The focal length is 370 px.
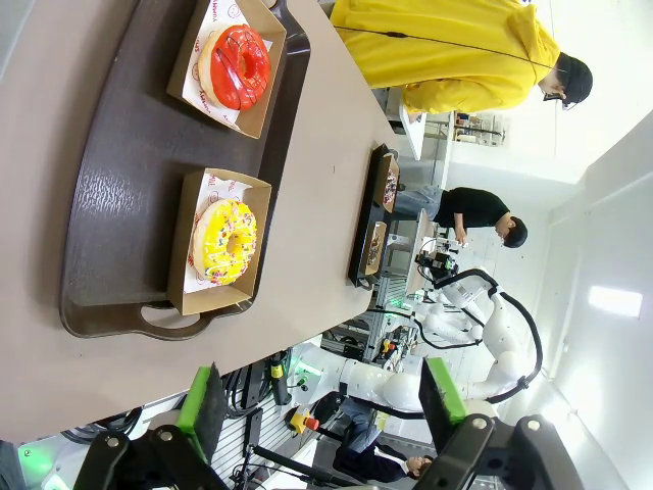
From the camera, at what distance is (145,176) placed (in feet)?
0.984

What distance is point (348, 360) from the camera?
1.144 metres

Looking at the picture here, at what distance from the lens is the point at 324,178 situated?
681 millimetres

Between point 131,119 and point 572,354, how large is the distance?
4175 millimetres

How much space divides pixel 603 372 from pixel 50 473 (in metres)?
3.611

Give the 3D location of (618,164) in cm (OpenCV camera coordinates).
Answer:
(295.6, -85.6, 281.8)

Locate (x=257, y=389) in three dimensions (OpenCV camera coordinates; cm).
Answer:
(-17.8, 36.6, 91.2)

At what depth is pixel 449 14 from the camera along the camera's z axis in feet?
2.660

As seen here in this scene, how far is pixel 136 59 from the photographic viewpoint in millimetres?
254

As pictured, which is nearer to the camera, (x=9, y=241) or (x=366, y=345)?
(x=9, y=241)

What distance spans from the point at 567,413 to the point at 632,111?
10.214 feet

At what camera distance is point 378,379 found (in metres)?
1.088

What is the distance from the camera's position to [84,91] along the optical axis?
0.219 meters

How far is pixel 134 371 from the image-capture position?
32.7cm

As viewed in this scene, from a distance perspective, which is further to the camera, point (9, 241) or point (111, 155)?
point (111, 155)

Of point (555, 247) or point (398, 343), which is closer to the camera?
point (398, 343)

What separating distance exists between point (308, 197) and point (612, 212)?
3.668 m

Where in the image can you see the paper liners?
(227, 13)
